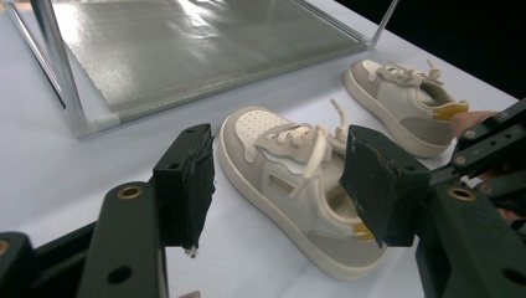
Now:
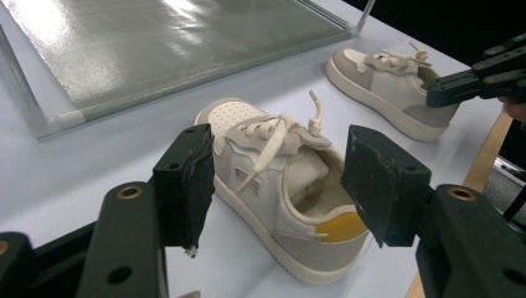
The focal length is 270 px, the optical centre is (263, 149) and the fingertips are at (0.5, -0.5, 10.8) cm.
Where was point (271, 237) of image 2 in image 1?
[305, 238]
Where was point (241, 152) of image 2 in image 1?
[275, 159]
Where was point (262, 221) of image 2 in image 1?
[296, 223]
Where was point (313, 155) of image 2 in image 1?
[337, 161]
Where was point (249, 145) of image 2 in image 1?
[283, 153]
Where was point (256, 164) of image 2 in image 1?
[292, 171]
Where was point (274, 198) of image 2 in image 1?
[312, 201]
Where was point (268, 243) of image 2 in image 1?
[301, 243]
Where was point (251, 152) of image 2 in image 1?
[285, 159]
